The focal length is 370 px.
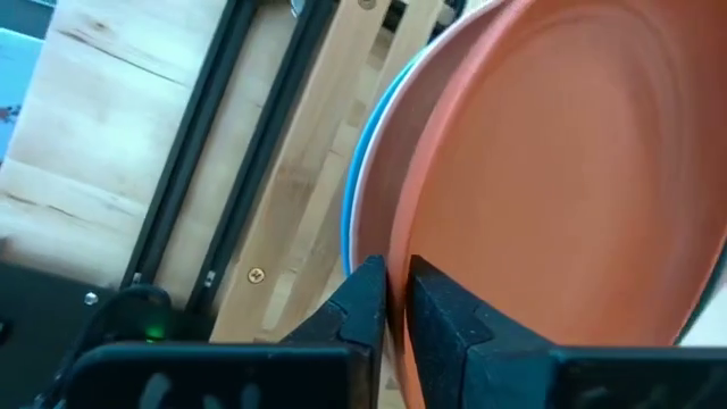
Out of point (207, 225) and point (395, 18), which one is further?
point (207, 225)

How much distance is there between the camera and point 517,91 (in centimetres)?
12.6

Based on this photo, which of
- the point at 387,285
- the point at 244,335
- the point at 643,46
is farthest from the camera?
the point at 244,335

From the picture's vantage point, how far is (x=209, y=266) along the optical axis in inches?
12.92

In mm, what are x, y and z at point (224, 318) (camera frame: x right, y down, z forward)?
(-71, 56, 183)

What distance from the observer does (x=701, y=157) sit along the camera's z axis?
16.6 centimetres

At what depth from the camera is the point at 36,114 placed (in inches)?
11.37

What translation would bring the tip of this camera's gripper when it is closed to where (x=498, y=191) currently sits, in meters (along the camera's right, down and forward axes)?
(0.038, -0.025, 0.025)

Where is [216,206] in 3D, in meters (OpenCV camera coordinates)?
(-0.132, -0.001, 0.326)

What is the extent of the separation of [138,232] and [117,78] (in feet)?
0.418

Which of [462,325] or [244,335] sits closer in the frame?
[462,325]

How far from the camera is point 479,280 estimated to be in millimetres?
139

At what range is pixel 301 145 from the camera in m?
0.175

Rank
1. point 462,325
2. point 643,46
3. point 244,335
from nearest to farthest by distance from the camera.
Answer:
point 462,325 → point 643,46 → point 244,335

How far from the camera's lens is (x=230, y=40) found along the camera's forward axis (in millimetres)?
302

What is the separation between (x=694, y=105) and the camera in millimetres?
158

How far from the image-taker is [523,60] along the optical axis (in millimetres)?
122

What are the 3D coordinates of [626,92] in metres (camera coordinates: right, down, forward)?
(0.108, -0.048, 0.151)

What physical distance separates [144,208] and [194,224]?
4.2 centimetres

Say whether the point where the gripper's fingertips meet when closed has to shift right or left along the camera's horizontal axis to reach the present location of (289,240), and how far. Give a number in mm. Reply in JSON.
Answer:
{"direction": "left", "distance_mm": 48}

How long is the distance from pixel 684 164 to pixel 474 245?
0.385 ft

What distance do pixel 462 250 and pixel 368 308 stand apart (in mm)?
69

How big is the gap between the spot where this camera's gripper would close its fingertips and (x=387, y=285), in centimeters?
1.8

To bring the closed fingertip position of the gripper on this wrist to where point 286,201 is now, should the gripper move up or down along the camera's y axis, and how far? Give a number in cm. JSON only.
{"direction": "up", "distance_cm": 2.2}

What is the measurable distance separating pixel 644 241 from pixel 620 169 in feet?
0.133

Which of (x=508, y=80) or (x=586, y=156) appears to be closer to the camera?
(x=508, y=80)

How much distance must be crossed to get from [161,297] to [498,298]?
28.7 centimetres
